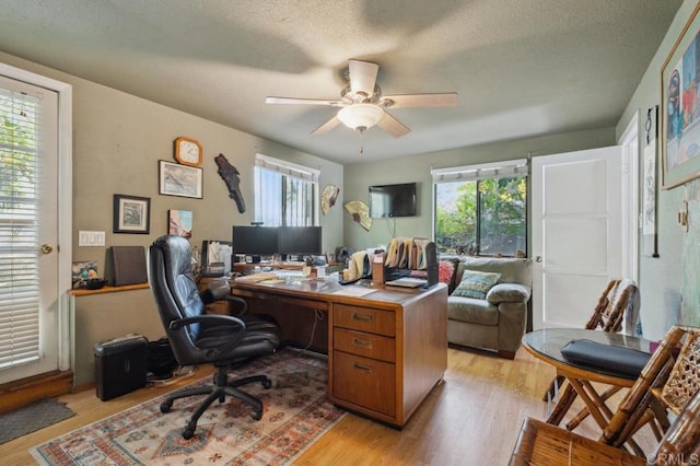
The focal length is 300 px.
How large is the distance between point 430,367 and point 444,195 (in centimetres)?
294

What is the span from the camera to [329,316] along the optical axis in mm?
1913

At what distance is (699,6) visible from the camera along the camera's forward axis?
1309 mm

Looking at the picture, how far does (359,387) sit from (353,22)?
2.12m

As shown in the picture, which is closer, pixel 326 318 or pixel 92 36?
pixel 92 36

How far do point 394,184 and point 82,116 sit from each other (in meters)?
3.75

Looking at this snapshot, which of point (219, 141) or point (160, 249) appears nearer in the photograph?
point (160, 249)

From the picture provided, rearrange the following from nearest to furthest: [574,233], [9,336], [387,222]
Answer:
[9,336] < [574,233] < [387,222]

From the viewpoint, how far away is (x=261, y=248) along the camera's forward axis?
3.37 meters

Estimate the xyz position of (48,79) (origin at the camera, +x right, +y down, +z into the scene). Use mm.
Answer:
(-2167, -1105, 2172)

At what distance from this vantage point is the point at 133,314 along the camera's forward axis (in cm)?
246

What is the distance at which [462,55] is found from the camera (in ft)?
6.62

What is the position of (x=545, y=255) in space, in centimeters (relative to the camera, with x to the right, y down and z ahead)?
(213, 24, 329)

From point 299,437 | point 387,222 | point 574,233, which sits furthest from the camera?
point 387,222

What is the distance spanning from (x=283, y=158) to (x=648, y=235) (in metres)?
3.78

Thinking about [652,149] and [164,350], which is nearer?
[652,149]

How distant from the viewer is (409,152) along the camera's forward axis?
14.9 feet

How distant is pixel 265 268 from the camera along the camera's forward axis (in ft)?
10.6

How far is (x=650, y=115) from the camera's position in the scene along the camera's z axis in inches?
82.8

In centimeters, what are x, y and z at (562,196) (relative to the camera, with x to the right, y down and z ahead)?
(227, -39, 323)

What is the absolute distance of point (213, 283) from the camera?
239cm

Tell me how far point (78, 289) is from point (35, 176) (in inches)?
34.0

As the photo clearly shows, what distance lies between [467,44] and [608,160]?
84.3 inches
